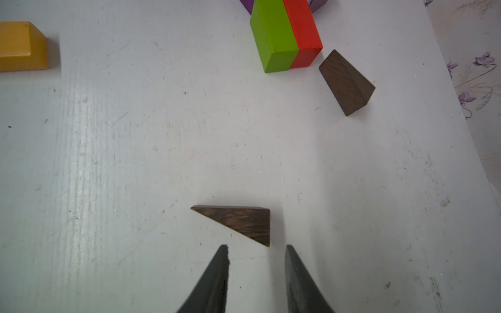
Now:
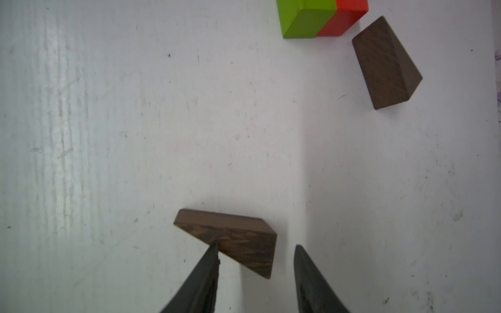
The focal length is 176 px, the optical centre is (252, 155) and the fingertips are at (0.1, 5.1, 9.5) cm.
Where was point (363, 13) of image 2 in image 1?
[320, 49]
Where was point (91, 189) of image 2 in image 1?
[132, 189]
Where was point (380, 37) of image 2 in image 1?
[336, 63]
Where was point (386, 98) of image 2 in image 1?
[351, 106]
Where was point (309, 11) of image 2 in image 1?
[279, 53]
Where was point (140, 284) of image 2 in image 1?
[167, 264]
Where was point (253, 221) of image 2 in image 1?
[253, 207]
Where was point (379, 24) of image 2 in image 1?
[333, 54]
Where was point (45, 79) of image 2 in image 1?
[104, 116]
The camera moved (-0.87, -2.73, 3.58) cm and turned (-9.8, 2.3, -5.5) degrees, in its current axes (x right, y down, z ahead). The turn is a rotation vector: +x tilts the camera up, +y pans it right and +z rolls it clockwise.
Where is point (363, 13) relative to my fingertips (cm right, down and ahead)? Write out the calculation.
Match in image 1: (320, 49)
Lens distortion: small
Without the rotation = (320, 49) rotated by (9.8, -2.3, 5.5) degrees = (332, 13)
Disparity in x = 332 − 363 = -31 px
Pixels from centre = 332 − 252 = 80 px
Depth = (focal length × move right − pixels from centre × move ahead) ÷ disparity = (176 × (-0.87) − 80 × 3.58) ÷ (-31) = (-153.12 − 286.4) ÷ (-31) = -439.52 ÷ (-31) = 14.2 cm
Right of the camera ≈ 9.0 cm
Down from the camera ≈ -10.7 cm
Offset = (right, down, depth) − fingertips = (9.0, -10.7, 14.2) − (0.1, 5.1, 9.5) = (8.9, -15.8, 4.7) cm
Between the fingers? no
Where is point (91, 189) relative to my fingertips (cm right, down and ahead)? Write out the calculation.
Match in image 1: (132, 189)
Lens distortion: small
Without the rotation = (132, 189) rotated by (9.8, -2.3, 5.5) degrees = (122, 147)
Disparity in y = 147 − 189 = -42 px
Pixels from centre = 147 − 155 = -8 px
Depth = (focal length × move down − pixels from centre × move ahead) ÷ disparity = (176 × (-2.73) − (-8) × 3.58) ÷ (-42) = (-480.48 − (-28.64)) ÷ (-42) = -451.84 ÷ (-42) = 10.8 cm
Right of the camera ≈ -9.9 cm
Down from the camera ≈ 1.9 cm
Offset = (right, down, depth) − fingertips = (-9.9, 1.9, 10.8) − (0.1, 5.1, 9.5) = (-10.0, -3.2, 1.3) cm
Between the fingers? no
